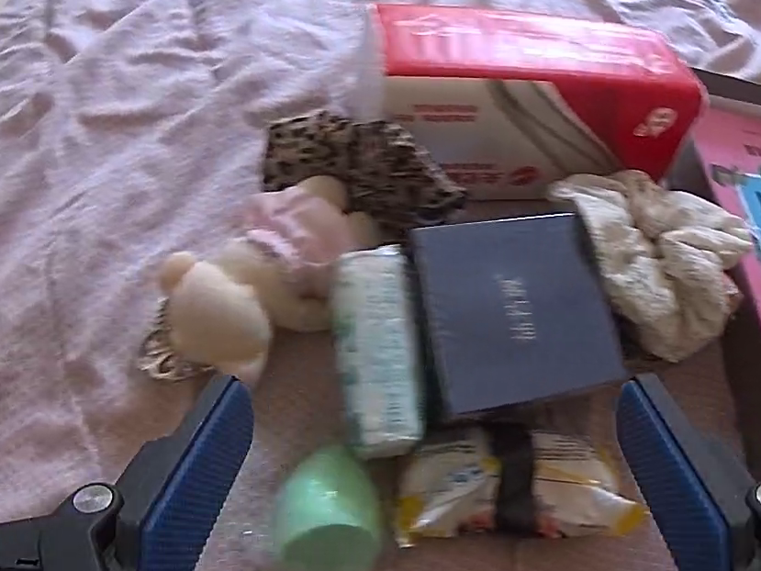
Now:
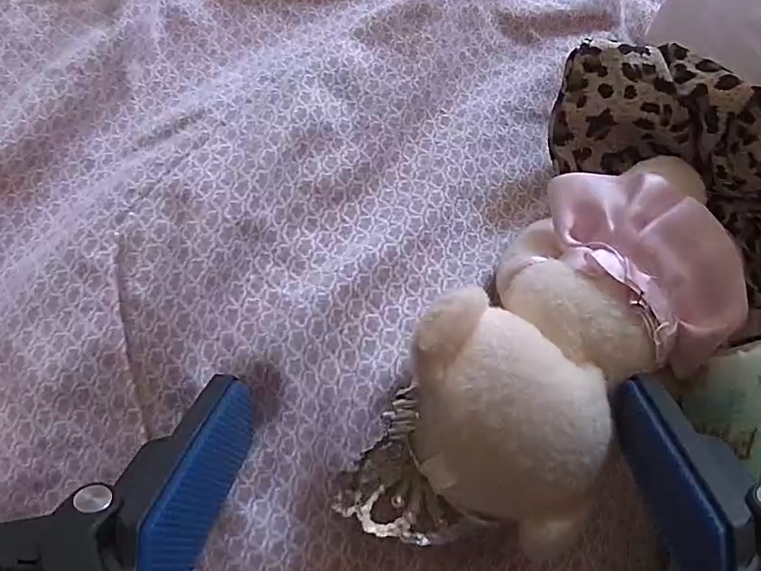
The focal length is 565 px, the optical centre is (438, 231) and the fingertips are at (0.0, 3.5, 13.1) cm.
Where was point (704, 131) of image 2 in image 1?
[339, 157]
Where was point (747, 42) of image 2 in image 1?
[370, 96]
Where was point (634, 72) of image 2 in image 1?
[296, 132]
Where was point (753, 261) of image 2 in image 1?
[392, 226]
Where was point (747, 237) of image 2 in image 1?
[382, 213]
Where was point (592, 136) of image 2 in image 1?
[285, 173]
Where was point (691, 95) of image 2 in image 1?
[324, 138]
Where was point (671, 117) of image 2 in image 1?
[318, 154]
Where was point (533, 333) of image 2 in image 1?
[215, 270]
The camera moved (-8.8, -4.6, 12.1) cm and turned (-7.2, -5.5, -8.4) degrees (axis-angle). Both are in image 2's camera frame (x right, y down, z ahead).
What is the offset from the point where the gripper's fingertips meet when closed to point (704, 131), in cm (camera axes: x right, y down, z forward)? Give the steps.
In image 1: (339, 157)
Lens distortion: too large to triangulate
Depth ≈ 13.7 cm
Right of the camera ≈ 7.1 cm
Down from the camera ≈ -2.7 cm
Offset = (right, down, depth) - fingertips = (7.1, -2.7, 13.7) - (0.0, 3.5, 13.1) = (7.1, -6.2, 0.6) cm
Is that point where the fingertips would close? no
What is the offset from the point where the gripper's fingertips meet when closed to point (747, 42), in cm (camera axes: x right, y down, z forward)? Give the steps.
In image 1: (370, 96)
Lens distortion: too large to triangulate
Depth ≈ 14.2 cm
Right of the camera ≈ 9.1 cm
Down from the camera ≈ -5.6 cm
Offset = (right, down, depth) - fingertips = (9.1, -5.6, 14.2) - (0.0, 3.5, 13.1) = (9.1, -9.1, 1.1) cm
Is that point where the fingertips would close? no
